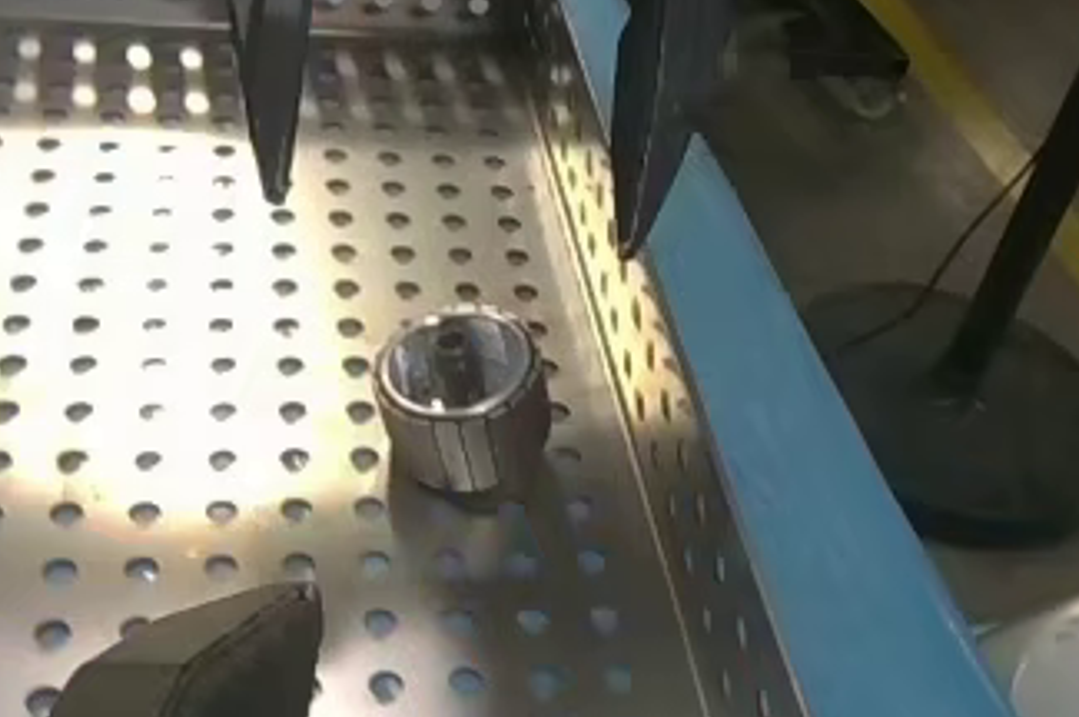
Prompt: How much is the width of the roller in centimeters? Roughly is fine.
Response: My estimate is 3 cm.

Prompt: Compute the depth of the roller in camera coordinates. Use centimeters. Roughly is fine.
Response: 26 cm.

